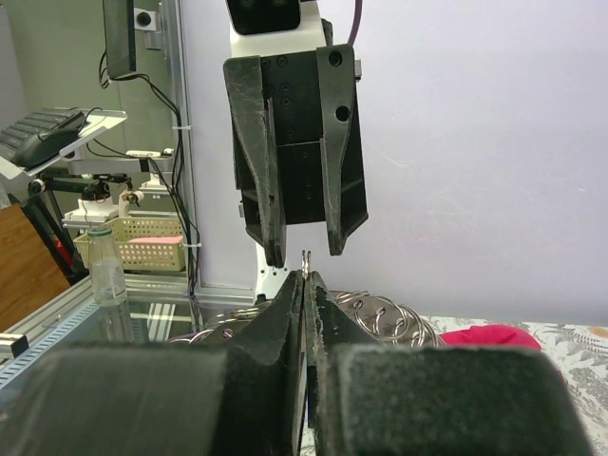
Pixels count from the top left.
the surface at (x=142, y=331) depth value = 28.9 in
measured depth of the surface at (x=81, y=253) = 36.3 in
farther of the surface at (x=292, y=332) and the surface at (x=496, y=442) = The surface at (x=292, y=332)
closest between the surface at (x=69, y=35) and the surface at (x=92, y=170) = The surface at (x=92, y=170)
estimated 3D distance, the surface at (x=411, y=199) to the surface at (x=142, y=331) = 24.3 in
